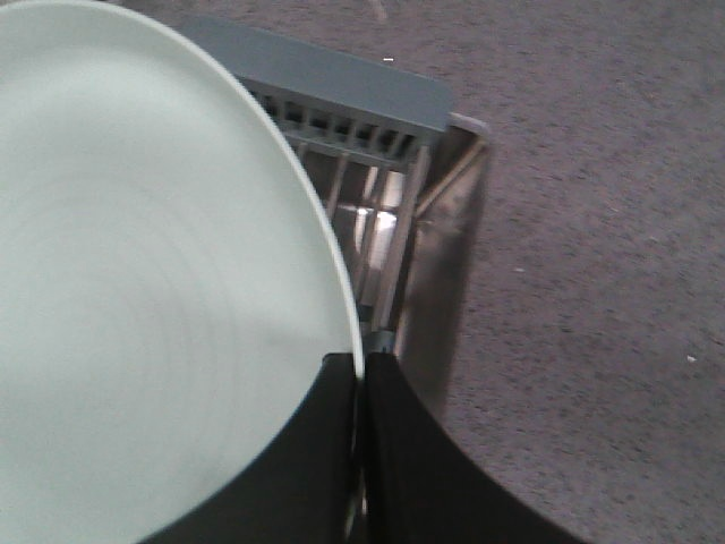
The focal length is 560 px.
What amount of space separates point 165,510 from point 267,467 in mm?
96

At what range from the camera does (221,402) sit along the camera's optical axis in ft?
0.495

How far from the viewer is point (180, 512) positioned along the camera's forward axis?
15.0 centimetres

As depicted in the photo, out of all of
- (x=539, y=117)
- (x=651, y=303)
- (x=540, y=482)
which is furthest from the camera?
(x=539, y=117)

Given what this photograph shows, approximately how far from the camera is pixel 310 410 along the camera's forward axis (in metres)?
0.091

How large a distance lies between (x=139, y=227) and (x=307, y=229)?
0.157ft

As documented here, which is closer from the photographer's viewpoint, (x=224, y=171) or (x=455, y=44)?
(x=224, y=171)

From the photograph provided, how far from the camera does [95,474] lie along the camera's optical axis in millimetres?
158

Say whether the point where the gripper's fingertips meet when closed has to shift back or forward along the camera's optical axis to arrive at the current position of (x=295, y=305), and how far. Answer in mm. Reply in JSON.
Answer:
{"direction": "forward", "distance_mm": 26}

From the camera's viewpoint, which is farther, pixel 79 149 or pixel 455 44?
pixel 455 44

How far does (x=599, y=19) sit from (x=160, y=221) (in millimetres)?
390

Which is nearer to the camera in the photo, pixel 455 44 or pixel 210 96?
pixel 210 96

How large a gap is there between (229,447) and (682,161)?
1.240ft

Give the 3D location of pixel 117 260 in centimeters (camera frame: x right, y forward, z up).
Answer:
(-6.8, 15.6, -0.1)

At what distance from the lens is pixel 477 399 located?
0.340 metres

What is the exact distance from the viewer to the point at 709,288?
14.80 inches

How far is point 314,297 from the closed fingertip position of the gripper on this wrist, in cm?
3.3

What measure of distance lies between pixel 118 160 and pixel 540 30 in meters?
0.352

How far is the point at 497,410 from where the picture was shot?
339 millimetres

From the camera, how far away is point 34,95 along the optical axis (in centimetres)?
15.7

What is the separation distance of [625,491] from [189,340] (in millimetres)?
297

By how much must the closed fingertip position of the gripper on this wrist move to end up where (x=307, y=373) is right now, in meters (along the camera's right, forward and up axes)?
(-0.014, 0.024, 0.000)

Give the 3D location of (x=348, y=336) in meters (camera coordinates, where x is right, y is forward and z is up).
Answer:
(-0.003, 0.137, -0.020)

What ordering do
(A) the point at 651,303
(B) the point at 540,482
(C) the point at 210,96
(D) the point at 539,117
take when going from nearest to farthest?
(C) the point at 210,96 < (B) the point at 540,482 < (A) the point at 651,303 < (D) the point at 539,117

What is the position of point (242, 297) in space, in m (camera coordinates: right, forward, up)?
(-0.032, 0.149, -0.011)

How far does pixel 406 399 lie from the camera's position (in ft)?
0.316

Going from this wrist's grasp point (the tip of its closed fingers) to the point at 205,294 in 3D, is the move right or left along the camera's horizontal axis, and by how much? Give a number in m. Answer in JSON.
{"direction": "left", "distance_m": 0.042}
